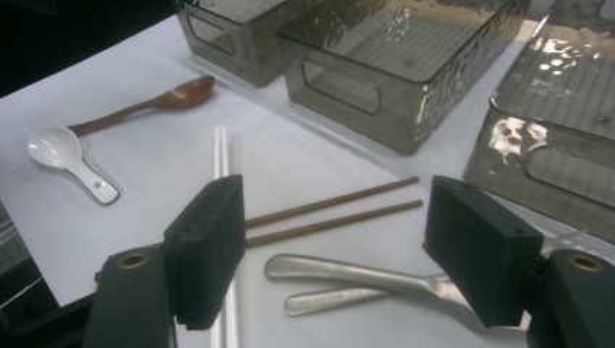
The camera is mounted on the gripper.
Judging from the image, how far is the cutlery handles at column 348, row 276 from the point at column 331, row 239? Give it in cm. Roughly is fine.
Approximately 3cm
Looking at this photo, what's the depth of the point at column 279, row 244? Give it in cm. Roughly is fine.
Approximately 24cm
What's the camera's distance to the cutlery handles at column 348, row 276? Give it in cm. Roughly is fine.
Approximately 21cm
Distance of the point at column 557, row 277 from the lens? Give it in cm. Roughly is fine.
Approximately 6cm
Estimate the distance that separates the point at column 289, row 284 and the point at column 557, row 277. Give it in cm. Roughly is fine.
Approximately 18cm
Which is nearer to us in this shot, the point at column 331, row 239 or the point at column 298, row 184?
The point at column 331, row 239
